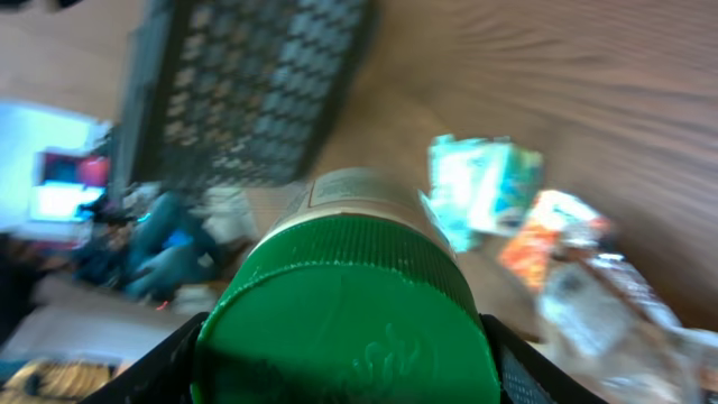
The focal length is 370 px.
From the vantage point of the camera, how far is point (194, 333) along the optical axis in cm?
8.2

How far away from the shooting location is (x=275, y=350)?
0.074 meters

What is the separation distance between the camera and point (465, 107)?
397 mm

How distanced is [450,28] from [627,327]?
35.3cm

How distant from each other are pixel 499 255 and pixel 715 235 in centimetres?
14.9

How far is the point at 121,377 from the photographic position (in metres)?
0.064

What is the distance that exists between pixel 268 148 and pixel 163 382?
1.629 ft

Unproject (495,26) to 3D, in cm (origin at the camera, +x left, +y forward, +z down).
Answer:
(-14.7, 38.0, -18.3)

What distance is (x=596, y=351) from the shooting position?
22.4 centimetres

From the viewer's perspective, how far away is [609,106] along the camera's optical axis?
0.940 feet

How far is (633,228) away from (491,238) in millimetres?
114

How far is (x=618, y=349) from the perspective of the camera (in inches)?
8.80

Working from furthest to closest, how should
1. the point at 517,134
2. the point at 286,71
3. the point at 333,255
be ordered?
the point at 286,71
the point at 517,134
the point at 333,255

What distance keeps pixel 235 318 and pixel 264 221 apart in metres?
0.704

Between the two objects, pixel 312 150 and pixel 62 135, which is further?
pixel 62 135

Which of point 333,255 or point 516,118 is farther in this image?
point 516,118

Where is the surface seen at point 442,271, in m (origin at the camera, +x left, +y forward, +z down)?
(-0.019, 0.080, 0.015)

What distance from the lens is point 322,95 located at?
0.547m

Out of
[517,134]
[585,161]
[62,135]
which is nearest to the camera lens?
[585,161]

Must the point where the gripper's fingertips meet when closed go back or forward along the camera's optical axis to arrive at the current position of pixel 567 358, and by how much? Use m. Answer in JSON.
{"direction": "forward", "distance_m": 0.137}

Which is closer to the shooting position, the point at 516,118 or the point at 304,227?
the point at 304,227

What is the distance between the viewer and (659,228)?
0.252m

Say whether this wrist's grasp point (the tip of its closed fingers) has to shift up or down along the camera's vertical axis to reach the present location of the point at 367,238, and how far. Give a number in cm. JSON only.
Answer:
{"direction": "up", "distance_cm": 2.7}

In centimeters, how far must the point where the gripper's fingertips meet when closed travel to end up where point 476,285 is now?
29.2

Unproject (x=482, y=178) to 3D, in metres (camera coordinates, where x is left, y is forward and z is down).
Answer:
(-0.108, 0.310, -0.018)

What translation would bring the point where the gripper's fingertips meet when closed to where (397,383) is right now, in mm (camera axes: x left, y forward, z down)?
(-9, -20, 3)

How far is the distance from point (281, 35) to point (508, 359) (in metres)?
0.470
